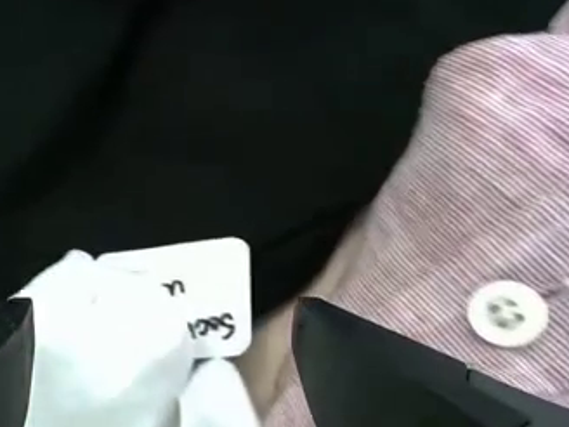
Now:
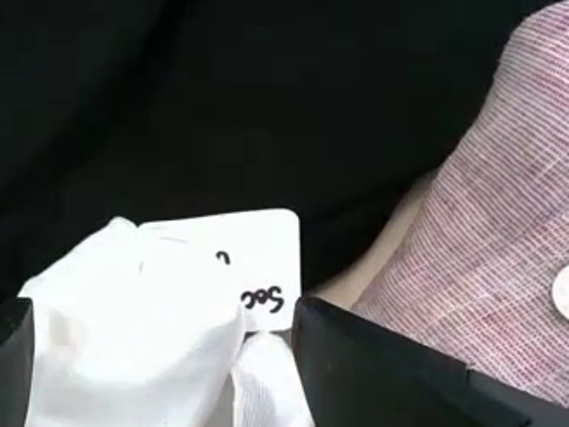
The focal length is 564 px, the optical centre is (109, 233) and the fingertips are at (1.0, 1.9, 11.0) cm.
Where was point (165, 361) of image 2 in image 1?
[121, 384]
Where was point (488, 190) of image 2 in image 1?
[415, 217]
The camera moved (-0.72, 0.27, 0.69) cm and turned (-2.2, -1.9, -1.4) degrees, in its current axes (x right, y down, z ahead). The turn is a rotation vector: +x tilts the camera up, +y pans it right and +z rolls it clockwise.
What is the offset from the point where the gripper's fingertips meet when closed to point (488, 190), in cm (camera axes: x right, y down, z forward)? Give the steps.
Same point in image 1: (415, 217)
Lens distortion: small
Without the rotation = (415, 217) rotated by (2.2, 1.9, 1.4) degrees = (441, 203)
Shift in x = 441 - 488 = -47 px
Pixels from centre = 441 - 109 = 332 px
Depth = (focal length × move right - pixels from centre × move ahead) / shift = (564 × (-0.72) - 332 × 0.69) / (-47) = (-406.08 - 229.08) / (-47) = -635.16 / (-47) = 13.5 cm
Right of the camera = (x - centre x) × depth / focal length = (488 - 109) × 13.5 / 564 = 9.1 cm
Down from the camera = (y - centre y) × depth / focal length = (190 - 233) × 13.5 / 564 = -1.0 cm
From the fingertips = (right, down, depth) - fingertips = (9.1, -1.0, 13.5) - (1.0, 1.9, 11.0) = (8.1, -2.9, 2.5) cm
Between the fingers? no
